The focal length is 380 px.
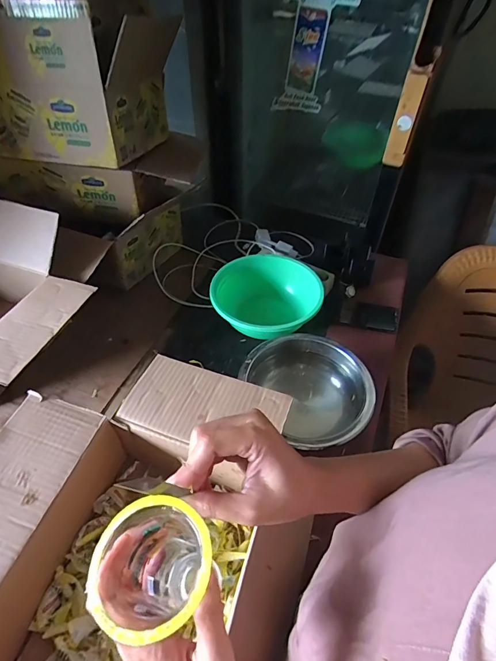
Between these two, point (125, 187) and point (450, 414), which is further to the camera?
point (450, 414)

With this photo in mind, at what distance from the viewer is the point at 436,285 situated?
42.44 inches

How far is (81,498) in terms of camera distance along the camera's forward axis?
563mm

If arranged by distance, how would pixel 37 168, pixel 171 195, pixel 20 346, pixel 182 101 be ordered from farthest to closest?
pixel 182 101 > pixel 171 195 > pixel 37 168 > pixel 20 346

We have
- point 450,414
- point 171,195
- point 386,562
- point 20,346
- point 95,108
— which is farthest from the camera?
point 450,414

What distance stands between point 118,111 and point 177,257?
0.351 m

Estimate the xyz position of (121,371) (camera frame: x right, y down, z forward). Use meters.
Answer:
(-0.245, 0.080, 0.738)

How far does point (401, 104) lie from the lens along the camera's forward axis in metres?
0.764

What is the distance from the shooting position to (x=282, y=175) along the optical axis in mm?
1337

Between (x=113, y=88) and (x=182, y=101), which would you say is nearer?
(x=113, y=88)

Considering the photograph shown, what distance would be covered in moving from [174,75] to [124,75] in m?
0.360

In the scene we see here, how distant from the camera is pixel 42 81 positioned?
0.662 m

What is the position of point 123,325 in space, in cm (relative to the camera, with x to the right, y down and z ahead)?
(-26.2, -1.1, 80.0)

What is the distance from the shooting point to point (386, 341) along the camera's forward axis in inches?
32.90

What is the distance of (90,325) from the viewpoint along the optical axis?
0.792m

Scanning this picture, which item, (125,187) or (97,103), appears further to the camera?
(125,187)

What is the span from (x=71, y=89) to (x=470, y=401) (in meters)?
1.270

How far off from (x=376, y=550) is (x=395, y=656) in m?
0.065

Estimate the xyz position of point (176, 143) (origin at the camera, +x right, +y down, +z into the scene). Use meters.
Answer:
(-0.168, -0.440, 0.894)

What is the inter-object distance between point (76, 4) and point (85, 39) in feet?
0.136

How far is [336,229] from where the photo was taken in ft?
4.127

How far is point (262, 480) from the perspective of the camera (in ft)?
0.843

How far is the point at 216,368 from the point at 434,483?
53.9cm
